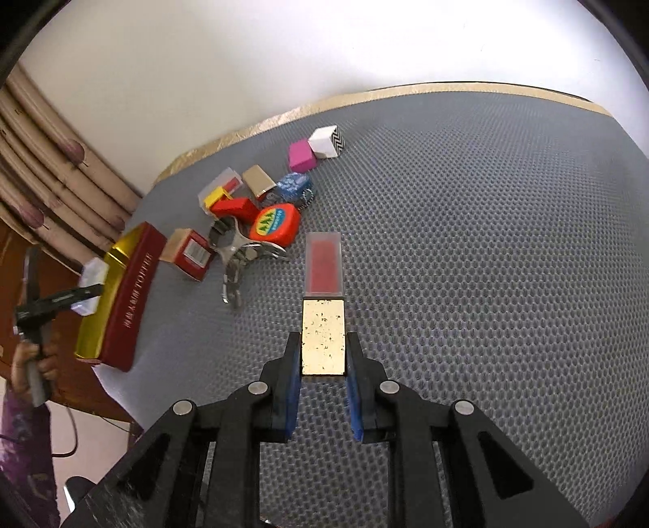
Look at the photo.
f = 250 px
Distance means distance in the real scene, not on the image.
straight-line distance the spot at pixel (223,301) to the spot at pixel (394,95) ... 36 centimetres
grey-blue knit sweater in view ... no
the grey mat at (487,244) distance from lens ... 14 centimetres
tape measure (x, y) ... (274,226)
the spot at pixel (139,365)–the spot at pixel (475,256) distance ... 35 centimetres
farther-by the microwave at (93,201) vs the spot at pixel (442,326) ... not visible
